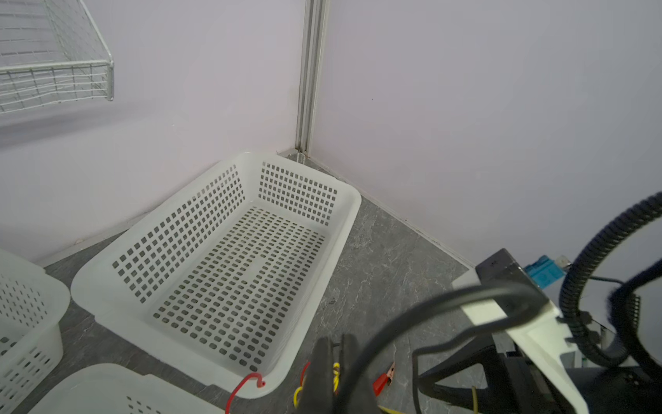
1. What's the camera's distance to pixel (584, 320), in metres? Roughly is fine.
0.14 m
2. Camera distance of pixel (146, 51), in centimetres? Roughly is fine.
40 cm
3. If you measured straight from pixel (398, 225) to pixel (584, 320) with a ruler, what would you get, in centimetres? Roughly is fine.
46 cm
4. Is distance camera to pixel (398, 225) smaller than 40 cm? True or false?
False
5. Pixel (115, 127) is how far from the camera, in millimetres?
421 mm
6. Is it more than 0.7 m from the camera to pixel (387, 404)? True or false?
False
